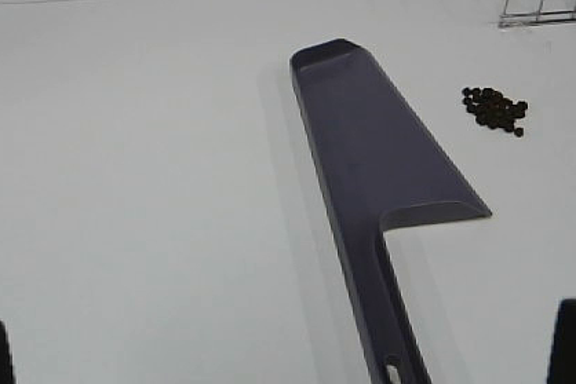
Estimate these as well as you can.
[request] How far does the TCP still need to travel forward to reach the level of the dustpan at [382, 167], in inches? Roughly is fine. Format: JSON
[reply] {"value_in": 14}
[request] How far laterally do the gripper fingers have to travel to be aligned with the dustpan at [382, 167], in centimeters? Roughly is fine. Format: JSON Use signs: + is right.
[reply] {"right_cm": 8}
